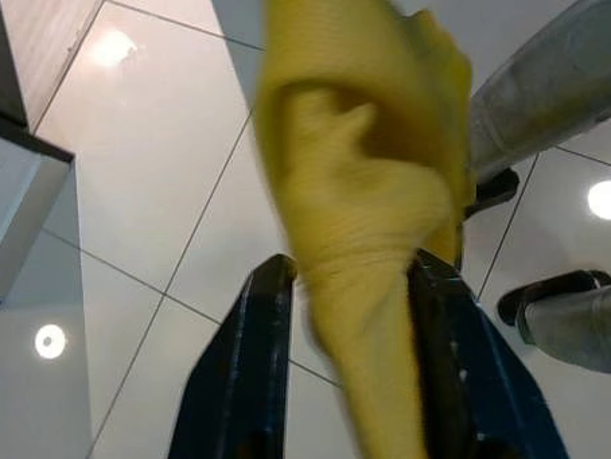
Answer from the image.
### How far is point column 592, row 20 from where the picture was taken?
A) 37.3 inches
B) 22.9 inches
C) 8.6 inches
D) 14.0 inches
D)

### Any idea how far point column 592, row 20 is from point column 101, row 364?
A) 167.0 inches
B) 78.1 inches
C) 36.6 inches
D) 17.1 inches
C)

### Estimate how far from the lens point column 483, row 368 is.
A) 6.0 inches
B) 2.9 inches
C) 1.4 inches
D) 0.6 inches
B)

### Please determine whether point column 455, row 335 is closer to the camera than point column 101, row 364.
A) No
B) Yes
B)

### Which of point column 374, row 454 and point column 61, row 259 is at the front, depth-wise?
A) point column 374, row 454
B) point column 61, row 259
A)

